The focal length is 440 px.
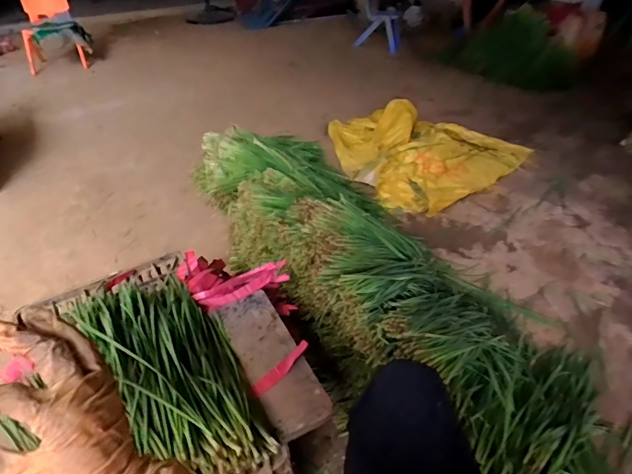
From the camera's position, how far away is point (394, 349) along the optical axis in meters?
0.77

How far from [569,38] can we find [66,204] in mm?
2424

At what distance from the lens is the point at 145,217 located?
1465 mm

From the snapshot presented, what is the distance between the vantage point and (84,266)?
4.249ft

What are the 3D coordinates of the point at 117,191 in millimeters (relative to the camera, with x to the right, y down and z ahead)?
(-716, -165, 1598)

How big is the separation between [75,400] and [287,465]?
0.53m

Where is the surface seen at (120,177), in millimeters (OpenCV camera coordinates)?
(-735, -224, 1662)

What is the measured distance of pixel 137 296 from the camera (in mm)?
718

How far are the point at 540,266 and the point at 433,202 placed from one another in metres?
0.39

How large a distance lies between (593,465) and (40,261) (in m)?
1.44

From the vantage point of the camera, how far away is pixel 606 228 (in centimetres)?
140.9

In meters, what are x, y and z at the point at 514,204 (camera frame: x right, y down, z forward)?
(0.693, -0.115, 1.546)

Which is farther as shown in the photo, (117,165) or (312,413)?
(117,165)

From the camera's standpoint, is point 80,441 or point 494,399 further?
point 494,399

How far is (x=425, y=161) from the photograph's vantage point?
1.70 metres

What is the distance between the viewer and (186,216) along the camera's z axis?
1.44 metres

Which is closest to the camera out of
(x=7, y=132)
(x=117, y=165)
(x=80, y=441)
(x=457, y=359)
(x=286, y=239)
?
(x=80, y=441)

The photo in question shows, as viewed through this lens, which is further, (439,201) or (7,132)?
(7,132)

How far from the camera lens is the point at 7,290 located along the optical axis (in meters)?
1.18

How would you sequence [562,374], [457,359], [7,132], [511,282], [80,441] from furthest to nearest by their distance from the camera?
[7,132] → [511,282] → [562,374] → [457,359] → [80,441]

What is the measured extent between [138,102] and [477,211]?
5.532 feet

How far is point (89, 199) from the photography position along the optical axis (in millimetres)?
1561

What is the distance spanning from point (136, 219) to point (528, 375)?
3.996 ft
